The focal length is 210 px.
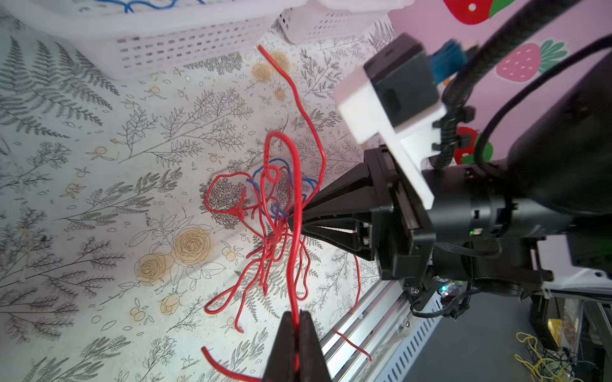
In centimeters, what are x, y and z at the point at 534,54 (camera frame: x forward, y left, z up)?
(41.6, -46.0, 26.5)

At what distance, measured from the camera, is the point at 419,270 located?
150 millimetres

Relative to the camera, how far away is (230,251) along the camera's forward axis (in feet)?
0.834

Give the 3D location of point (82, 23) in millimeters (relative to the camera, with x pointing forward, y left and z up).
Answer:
(141, 141, 110)

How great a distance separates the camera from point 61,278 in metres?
0.187

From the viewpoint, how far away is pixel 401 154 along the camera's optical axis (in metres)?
0.120

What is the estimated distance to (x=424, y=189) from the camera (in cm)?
13.7

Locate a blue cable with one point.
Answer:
(257,171)

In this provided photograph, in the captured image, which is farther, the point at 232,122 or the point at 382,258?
the point at 232,122

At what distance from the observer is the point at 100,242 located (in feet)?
0.667

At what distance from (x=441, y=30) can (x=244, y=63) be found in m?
0.501

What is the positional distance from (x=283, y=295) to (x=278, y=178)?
0.143 meters

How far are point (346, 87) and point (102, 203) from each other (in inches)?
9.64

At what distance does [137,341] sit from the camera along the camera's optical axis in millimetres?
202

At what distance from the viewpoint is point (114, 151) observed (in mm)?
222

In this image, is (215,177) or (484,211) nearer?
(484,211)

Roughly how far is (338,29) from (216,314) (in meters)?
0.438

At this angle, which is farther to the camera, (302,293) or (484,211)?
(302,293)
